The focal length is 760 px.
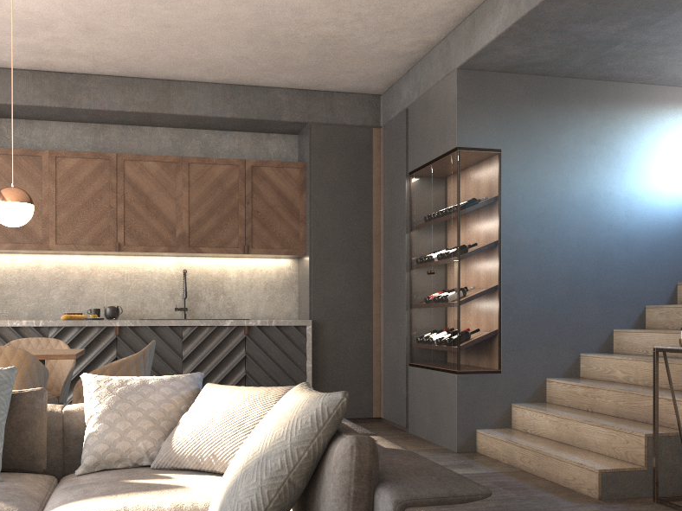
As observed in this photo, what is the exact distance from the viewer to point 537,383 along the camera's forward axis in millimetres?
5602

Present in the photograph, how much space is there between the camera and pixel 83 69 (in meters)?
6.52

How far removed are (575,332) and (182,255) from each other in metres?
3.55

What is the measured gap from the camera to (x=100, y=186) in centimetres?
671

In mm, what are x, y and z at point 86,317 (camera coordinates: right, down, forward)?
(-2236, 546, 6632)

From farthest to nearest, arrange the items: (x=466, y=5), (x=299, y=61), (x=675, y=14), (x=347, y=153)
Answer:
(x=347, y=153) → (x=299, y=61) → (x=466, y=5) → (x=675, y=14)

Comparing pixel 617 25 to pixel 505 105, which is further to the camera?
pixel 505 105

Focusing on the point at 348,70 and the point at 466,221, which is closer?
the point at 466,221

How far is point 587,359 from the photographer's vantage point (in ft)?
18.4

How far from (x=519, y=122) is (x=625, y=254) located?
1295 mm

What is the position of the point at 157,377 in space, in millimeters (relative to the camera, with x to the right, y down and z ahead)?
(-780, 517, 3194)

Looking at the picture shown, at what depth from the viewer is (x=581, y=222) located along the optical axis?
5.79 m

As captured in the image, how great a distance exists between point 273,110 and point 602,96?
9.18 feet

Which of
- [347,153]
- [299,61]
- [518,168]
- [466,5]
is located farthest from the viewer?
[347,153]

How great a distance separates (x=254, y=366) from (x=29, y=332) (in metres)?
1.90

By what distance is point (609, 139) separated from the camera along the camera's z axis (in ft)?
19.4

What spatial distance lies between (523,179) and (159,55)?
3.00 m

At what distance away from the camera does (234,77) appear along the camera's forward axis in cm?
675

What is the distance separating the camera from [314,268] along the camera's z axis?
22.9 feet

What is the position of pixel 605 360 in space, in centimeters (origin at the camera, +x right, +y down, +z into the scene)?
(187, 75, 541)

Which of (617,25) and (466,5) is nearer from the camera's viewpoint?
(617,25)

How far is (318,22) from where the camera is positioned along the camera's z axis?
556cm

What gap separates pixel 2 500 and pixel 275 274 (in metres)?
5.01
